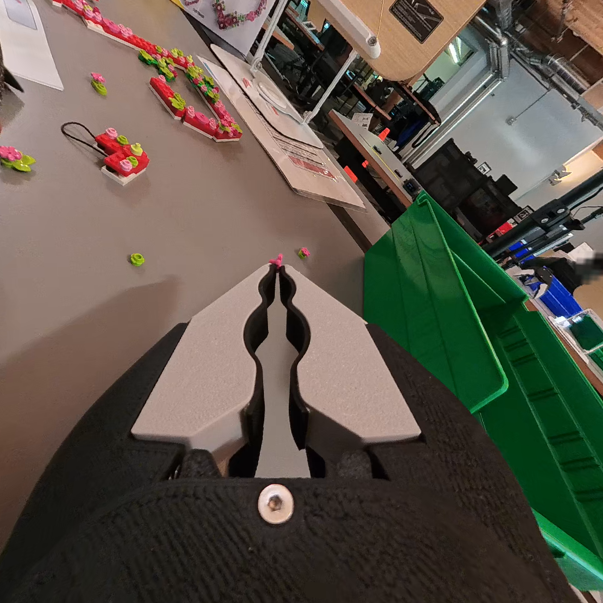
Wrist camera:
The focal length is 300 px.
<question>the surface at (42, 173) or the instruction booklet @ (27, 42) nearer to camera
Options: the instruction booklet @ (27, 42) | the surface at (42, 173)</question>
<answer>the surface at (42, 173)</answer>
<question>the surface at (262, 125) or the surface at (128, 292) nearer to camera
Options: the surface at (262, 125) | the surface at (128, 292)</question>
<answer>the surface at (128, 292)</answer>
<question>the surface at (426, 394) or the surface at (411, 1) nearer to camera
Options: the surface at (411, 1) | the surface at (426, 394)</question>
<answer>the surface at (426, 394)</answer>
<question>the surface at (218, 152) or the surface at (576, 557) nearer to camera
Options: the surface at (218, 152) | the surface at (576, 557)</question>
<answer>the surface at (576, 557)</answer>
